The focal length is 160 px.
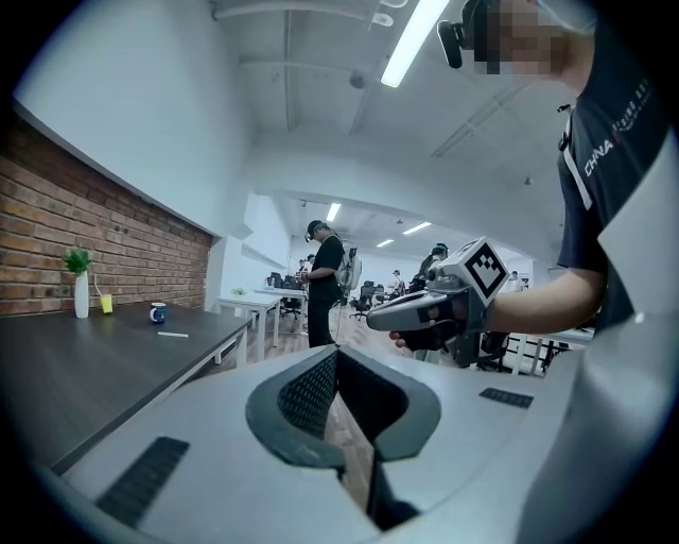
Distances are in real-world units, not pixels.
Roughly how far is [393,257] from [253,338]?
4.261 meters

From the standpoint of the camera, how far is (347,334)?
3301 millimetres

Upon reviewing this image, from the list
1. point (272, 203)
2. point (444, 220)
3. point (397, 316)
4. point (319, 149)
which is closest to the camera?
point (397, 316)

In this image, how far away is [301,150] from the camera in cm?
193.5

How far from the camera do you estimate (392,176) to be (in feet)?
7.088

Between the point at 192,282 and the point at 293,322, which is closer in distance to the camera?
the point at 192,282

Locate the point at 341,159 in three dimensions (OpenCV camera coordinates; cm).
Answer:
(4.5, -153.2, 203.2)

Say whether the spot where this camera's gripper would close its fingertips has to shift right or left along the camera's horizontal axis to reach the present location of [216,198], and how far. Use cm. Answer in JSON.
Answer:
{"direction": "left", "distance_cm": 126.3}

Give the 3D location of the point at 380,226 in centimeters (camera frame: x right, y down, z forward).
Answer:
(129.6, -124.5, 472.6)

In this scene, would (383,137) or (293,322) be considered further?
(293,322)

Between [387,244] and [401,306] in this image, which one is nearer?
[401,306]

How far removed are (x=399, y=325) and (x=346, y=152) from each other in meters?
2.568

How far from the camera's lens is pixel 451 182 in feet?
7.815

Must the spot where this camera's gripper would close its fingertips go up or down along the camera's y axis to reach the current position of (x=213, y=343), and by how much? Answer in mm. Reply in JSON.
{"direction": "down", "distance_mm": 262}

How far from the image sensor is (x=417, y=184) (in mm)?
2235

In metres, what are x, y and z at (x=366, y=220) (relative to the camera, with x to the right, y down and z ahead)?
(0.838, -1.380, 4.550)

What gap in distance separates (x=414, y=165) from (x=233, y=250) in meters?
3.008

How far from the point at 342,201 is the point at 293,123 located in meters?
1.432

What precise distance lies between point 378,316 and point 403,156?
9.726 feet

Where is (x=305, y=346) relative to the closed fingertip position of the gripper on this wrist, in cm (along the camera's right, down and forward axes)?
(-53.9, 123.1, 229.6)

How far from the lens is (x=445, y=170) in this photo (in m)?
2.378

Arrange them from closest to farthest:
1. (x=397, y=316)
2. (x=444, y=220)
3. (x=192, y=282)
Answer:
(x=397, y=316) < (x=192, y=282) < (x=444, y=220)

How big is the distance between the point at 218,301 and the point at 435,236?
538.4 centimetres

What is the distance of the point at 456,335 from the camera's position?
0.572 ft

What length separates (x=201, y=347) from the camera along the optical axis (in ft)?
1.519

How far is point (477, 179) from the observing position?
8.329 feet

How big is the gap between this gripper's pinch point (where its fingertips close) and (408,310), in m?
0.105
